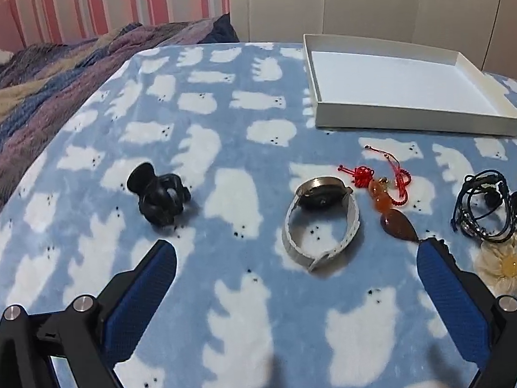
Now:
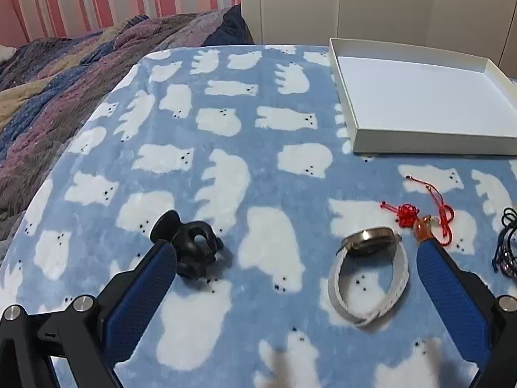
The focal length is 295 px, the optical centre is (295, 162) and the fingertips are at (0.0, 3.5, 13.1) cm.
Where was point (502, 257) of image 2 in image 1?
[461, 218]
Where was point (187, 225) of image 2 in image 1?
[160, 177]
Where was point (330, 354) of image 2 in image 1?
[281, 295]
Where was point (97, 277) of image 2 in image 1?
[79, 226]
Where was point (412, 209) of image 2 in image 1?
[367, 171]
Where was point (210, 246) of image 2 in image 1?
[178, 194]
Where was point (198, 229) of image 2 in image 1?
[169, 181]
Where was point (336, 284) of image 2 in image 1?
[287, 229]
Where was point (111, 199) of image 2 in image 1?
[97, 165]
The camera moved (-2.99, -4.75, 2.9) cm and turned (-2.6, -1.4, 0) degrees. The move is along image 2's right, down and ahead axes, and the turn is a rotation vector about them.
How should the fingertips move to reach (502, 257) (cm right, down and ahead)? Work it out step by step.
In image 1: (461, 218)
Lens distortion: too large to triangulate
Estimated depth ~ 21.7 cm
Right of the camera ~ 19.5 cm
Down from the camera ~ 9.0 cm
Offset = (right, down, depth) - fingertips = (19.5, 9.0, 21.7) - (0.0, 3.5, 13.1) = (19.5, 5.5, 8.6) cm
Would closing now pinch that exact spot? no
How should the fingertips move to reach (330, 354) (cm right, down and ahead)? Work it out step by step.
In image 1: (281, 295)
Lens distortion: too large to triangulate
Estimated depth ~ 17.6 cm
Right of the camera ~ 2.5 cm
Down from the camera ~ 13.7 cm
Offset = (right, down, depth) - fingertips = (2.5, 13.7, 17.6) - (0.0, 3.5, 13.1) = (2.5, 10.2, 4.5) cm
Would closing now pinch that exact spot? no
